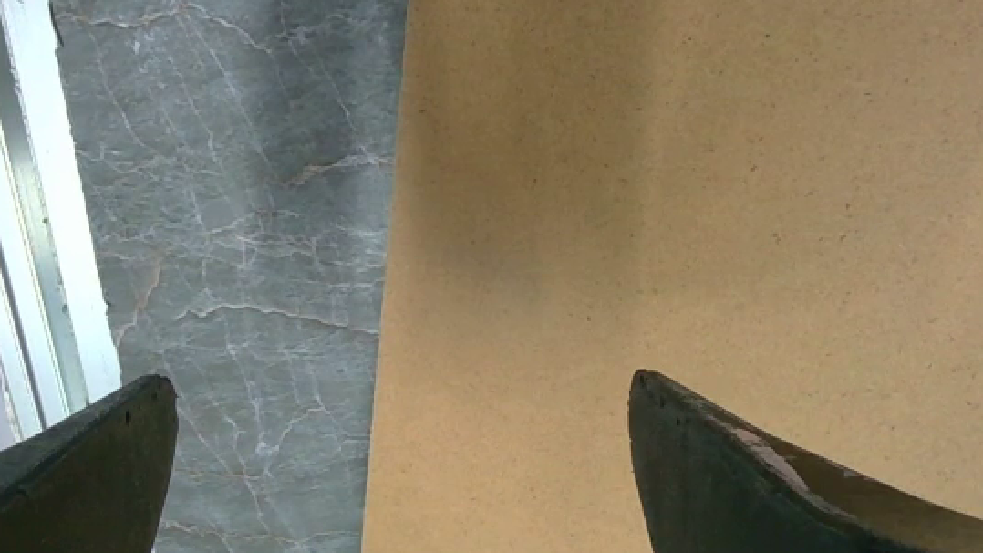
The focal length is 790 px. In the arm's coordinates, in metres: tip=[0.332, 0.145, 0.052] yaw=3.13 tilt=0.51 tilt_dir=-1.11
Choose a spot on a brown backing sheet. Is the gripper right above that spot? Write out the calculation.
Brown backing sheet: pixel (785, 97)
Going straight down, the gripper lands at: (442, 299)
Error right in the picture ≈ 0.066 m
Error up in the picture ≈ 0.050 m
Picture right, in the arm's axes = (cos(yaw), sin(yaw)) = (cos(3.13), sin(3.13)) = (-1.000, 0.012)
Picture up, in the arm's axes = (-sin(yaw), cos(yaw)) = (-0.012, -1.000)
Move = error right * picture right + error up * picture up = 0.066 * (-1.000, 0.012) + 0.050 * (-0.012, -1.000) = (-0.067, -0.049) m
New position = tip + move = (0.332, 0.145) + (-0.067, -0.049) = (0.265, 0.096) m
Distance to move = sqrt((-0.067)^2 + (-0.049)^2) = 0.083 m
Lined up (within 0.02 m)? 0.083 >= 0.02, so no
